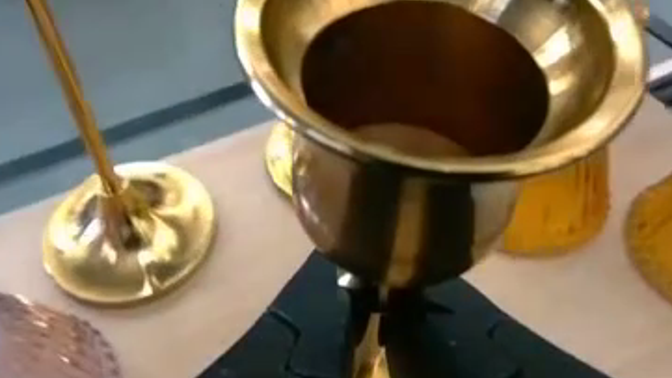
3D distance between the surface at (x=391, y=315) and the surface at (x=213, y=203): 0.171 metres.
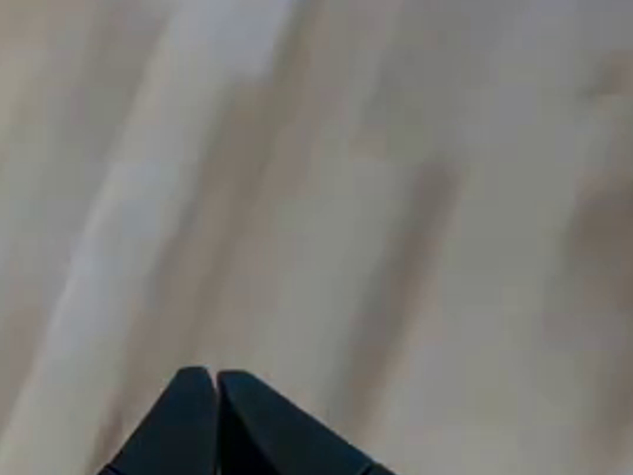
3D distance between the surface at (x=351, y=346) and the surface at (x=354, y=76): 0.109 metres.
